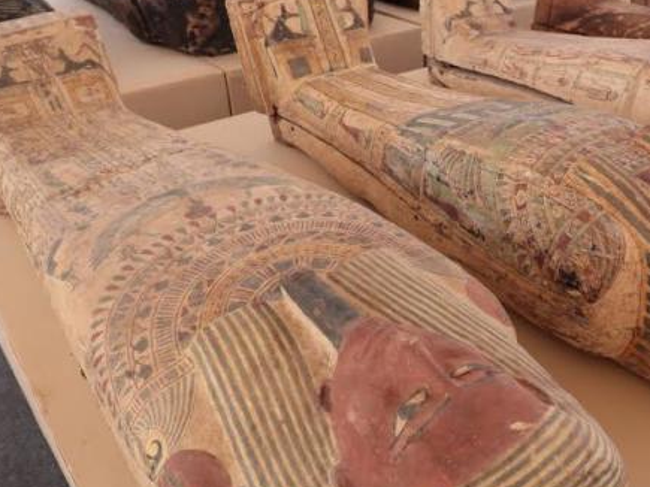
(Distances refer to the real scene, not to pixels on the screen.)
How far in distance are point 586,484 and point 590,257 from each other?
0.54m

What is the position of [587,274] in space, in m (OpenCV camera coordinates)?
(0.47, 0.05, 1.14)

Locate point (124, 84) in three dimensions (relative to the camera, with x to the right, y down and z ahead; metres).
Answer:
(-0.69, -0.57, 2.71)

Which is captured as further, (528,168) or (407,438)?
(528,168)

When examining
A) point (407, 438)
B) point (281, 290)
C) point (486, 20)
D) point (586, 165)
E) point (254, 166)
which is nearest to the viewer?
point (407, 438)

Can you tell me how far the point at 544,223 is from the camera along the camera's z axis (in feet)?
3.96

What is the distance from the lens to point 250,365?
2.93 feet

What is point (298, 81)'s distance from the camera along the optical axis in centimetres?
198

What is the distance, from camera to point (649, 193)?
1105 mm

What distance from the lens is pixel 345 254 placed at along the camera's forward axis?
108cm

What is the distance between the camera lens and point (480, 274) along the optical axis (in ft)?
4.61

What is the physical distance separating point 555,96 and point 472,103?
0.43m

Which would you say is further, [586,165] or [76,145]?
[76,145]

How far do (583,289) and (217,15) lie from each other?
7.15 ft

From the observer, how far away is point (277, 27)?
77.7 inches

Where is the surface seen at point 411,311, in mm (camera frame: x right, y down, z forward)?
(122, 94, 926)

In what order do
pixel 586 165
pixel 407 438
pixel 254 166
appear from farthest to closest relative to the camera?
pixel 254 166 > pixel 586 165 > pixel 407 438

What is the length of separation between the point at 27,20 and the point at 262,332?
1268mm

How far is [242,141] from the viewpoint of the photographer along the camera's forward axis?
226 cm

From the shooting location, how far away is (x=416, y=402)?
713 millimetres

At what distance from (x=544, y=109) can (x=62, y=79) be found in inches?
44.8

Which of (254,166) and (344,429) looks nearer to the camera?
(344,429)

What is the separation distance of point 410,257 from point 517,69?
1.11 m
